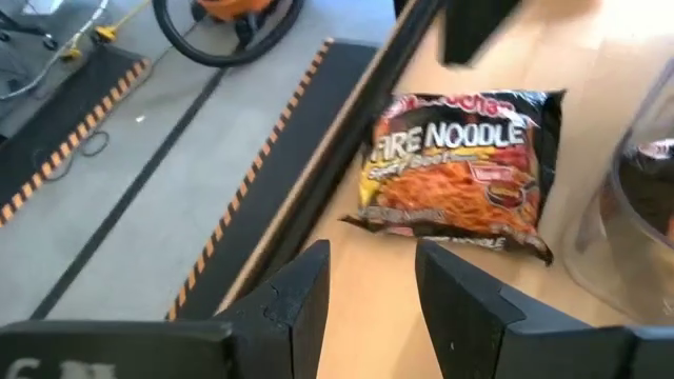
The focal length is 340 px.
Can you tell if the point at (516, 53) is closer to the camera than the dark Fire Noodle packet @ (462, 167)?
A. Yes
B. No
B. No

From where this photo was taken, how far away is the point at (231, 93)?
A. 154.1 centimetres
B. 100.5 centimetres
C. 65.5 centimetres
A. 154.1 centimetres

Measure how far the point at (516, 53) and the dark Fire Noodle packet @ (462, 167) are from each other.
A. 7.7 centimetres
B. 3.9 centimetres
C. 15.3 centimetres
C. 15.3 centimetres

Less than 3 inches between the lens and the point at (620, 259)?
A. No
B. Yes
A. No

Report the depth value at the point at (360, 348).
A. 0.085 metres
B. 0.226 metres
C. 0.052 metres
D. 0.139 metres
B. 0.226 metres

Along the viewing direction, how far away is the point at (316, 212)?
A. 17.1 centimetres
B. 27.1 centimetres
B. 27.1 centimetres

